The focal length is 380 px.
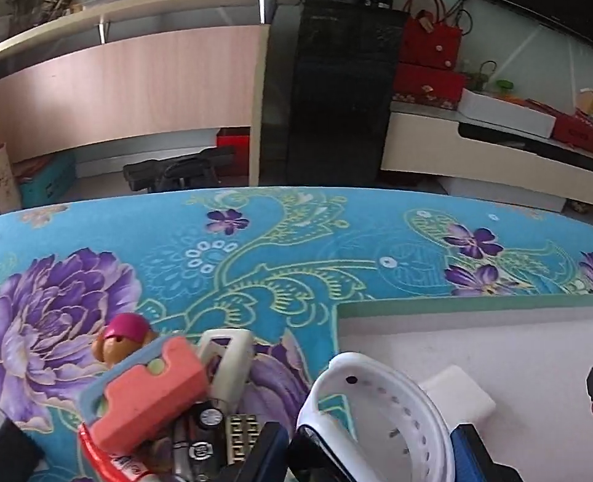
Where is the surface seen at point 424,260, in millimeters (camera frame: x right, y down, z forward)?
(116, 16, 330)

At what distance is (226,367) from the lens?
0.201 m

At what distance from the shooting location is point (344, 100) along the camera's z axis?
3.905 ft

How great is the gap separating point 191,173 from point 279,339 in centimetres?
89.9

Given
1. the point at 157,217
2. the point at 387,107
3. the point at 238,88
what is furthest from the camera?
the point at 238,88

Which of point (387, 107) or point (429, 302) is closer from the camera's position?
point (429, 302)

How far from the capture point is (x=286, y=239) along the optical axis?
13.52 inches

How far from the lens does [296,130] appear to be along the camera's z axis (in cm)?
124.6

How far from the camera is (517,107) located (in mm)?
1265

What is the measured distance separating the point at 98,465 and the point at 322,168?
48.47 inches

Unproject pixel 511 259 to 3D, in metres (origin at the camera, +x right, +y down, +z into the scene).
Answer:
(0.216, 0.011, 0.340)

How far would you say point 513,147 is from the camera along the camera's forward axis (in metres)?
1.295

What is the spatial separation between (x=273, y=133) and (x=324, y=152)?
306mm

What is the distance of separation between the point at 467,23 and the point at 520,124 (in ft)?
1.637

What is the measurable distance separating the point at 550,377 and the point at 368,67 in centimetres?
112.5

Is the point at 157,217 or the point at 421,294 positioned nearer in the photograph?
the point at 421,294

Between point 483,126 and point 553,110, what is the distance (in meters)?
0.573

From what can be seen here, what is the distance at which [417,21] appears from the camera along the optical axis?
1242mm

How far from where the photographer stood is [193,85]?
4.224 ft

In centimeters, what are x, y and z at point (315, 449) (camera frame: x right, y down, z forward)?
(0.4, 5.6, 9.2)

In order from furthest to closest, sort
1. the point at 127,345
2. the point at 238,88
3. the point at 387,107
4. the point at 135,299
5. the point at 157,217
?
1. the point at 238,88
2. the point at 387,107
3. the point at 157,217
4. the point at 135,299
5. the point at 127,345

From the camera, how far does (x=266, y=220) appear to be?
1.209 feet

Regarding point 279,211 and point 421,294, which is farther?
point 279,211
